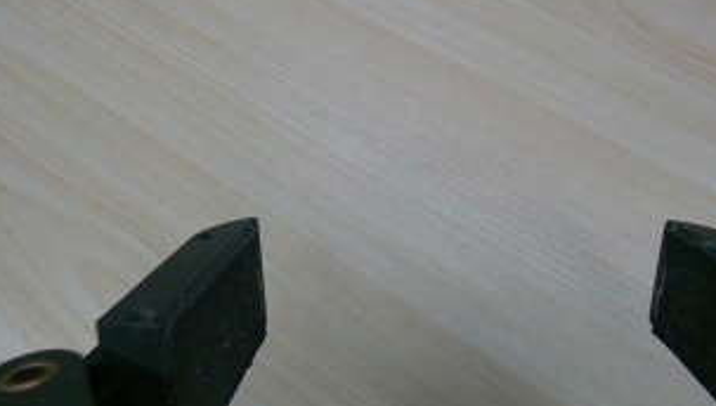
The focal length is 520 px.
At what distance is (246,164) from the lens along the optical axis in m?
0.17

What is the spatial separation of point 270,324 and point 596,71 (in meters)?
0.13

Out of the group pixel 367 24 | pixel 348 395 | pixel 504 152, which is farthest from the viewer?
pixel 367 24

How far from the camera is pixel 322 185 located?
16.2cm

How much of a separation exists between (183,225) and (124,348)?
96 millimetres

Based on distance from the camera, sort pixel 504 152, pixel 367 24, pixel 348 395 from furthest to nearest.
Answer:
1. pixel 367 24
2. pixel 504 152
3. pixel 348 395

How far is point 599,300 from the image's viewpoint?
135 mm

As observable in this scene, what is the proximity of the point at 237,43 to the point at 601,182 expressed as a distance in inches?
5.30

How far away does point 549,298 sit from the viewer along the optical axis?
0.14 m

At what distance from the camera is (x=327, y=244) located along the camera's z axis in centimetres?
15.3

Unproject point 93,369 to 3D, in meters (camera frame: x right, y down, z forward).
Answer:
(-0.034, 0.022, 0.070)

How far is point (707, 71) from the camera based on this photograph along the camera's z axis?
0.540ft

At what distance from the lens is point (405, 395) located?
13.1cm

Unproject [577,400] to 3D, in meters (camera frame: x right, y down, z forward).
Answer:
(0.056, 0.051, 0.125)

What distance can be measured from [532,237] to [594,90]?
0.194 ft

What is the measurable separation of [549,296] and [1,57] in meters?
0.21

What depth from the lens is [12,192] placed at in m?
0.17

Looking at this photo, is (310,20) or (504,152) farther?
(310,20)

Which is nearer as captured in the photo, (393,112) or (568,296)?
(568,296)

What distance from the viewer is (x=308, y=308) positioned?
14.5cm

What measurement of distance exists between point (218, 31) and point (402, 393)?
143mm

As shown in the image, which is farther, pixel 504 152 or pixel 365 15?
pixel 365 15

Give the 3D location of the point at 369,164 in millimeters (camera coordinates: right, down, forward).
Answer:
(4, -12, 163)
